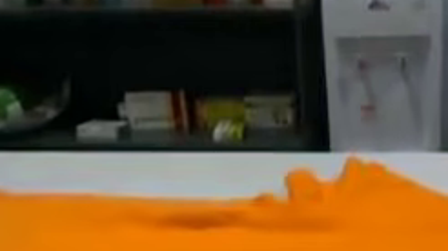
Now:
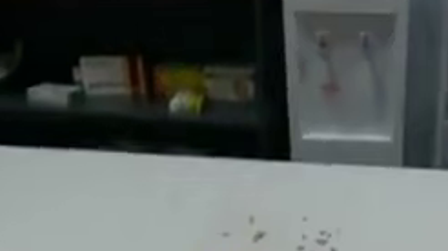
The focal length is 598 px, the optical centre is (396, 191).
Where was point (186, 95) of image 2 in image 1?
[228, 124]
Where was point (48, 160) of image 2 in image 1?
[154, 160]
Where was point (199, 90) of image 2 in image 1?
[239, 119]
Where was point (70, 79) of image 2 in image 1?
[116, 115]
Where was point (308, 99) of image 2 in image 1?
[349, 119]
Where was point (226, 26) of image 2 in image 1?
[263, 58]
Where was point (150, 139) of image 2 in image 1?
hidden
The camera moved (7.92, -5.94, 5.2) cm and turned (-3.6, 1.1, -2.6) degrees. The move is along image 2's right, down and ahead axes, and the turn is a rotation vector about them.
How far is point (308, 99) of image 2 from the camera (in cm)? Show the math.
Same point in image 1: (349, 119)
Lens distortion: small
With the camera's turn undone = (349, 119) rotated by (3.6, -1.1, 2.6) degrees = (341, 78)
Parallax in x = 341 − 308 = 33 px
Pixels from centre = 341 − 396 = -55 px
Depth = (focal length × move right − pixels from centre × move ahead) / parallax = (598 × 7.92 − (-55) × 5.2) / 33 = (4736.16 − (-286)) / 33 = 5022.16 / 33 = 152.2 cm
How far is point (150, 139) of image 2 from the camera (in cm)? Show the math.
Same point in image 1: hidden, so can't triangulate
Depth ≈ 173.1 cm
